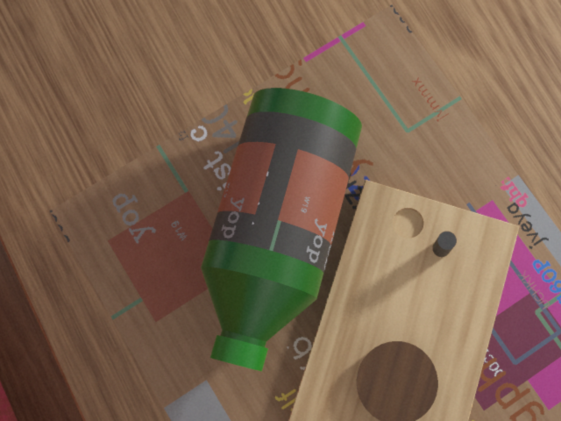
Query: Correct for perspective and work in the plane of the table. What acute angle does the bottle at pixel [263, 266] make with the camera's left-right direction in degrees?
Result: 74 deg.
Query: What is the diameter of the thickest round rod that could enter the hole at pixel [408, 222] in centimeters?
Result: 2 cm.
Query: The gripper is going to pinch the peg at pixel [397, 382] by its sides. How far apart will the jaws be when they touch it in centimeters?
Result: 5 cm.
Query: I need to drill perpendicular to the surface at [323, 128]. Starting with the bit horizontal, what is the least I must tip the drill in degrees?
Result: 64 deg.
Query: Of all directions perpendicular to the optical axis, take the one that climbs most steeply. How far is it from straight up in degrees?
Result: 76 deg.
